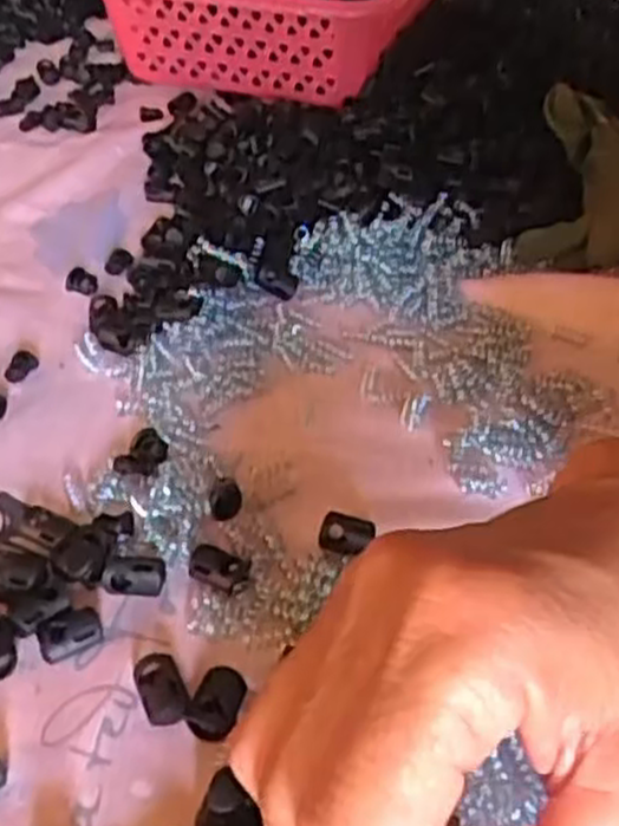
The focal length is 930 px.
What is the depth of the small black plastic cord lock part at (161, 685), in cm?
28.6
